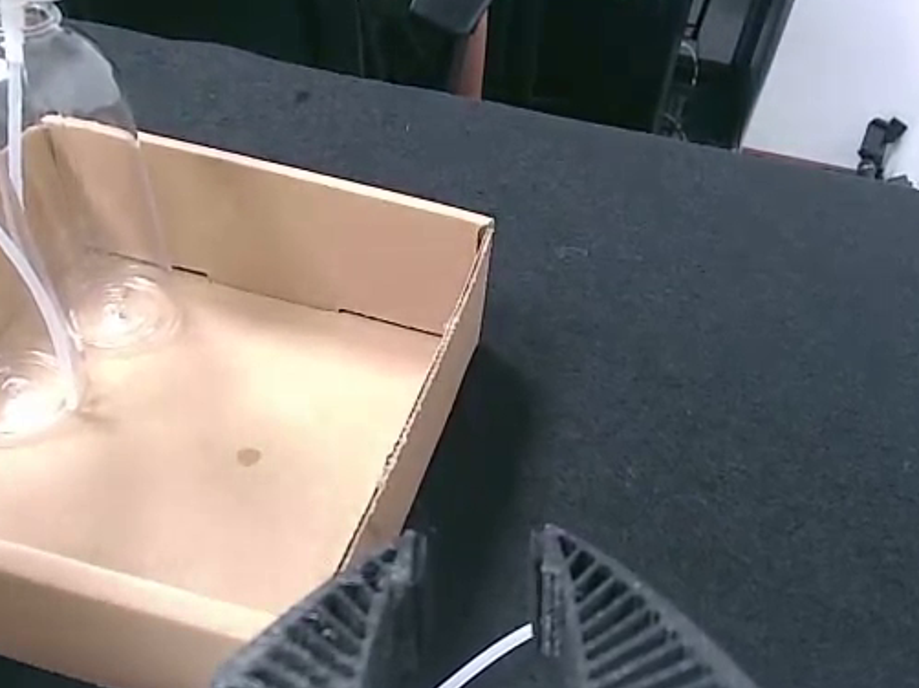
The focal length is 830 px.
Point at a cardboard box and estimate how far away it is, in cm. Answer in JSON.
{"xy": [114, 553], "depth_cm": 26.7}
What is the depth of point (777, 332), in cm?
37.6
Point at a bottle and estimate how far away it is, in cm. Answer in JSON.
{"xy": [28, 74], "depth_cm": 24.2}
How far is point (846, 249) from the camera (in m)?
0.422
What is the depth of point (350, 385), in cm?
32.3
